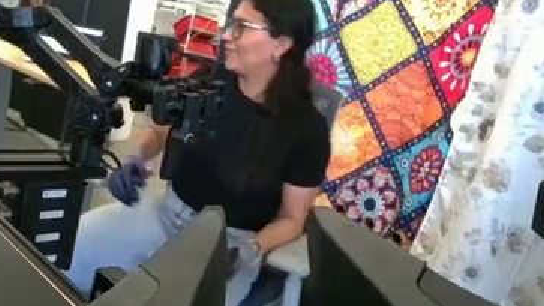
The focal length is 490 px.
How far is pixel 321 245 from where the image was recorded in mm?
96

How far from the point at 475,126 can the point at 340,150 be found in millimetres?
607

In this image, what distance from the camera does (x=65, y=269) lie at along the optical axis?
2.967 ft

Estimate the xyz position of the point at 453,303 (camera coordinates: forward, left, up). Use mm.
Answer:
(66, -23, -20)

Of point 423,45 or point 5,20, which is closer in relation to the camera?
point 5,20

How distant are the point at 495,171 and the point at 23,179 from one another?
5.094 feet

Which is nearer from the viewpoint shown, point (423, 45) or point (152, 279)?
point (152, 279)

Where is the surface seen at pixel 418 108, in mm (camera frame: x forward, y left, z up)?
(2139, -619, 190)

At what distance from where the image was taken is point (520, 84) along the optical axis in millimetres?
1735

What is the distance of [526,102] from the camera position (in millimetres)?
1732

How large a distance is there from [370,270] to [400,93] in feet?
7.155

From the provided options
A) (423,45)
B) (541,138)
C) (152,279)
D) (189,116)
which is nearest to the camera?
(152,279)

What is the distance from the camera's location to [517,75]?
5.732 feet

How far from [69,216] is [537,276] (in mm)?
1563

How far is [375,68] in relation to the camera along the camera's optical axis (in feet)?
7.296

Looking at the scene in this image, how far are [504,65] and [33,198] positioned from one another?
168.0 centimetres

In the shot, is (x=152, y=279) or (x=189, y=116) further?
(x=189, y=116)

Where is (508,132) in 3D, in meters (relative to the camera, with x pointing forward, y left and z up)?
(1.756, -0.811, 0.071)

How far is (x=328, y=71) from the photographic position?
2.331 m

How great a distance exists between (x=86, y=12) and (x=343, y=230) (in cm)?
377.4

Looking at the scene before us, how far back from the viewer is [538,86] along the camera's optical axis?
1717 mm

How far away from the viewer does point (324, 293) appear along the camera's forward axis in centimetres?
9.4

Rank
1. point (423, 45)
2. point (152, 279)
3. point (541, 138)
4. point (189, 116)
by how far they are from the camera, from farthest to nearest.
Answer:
point (423, 45) > point (541, 138) > point (189, 116) > point (152, 279)
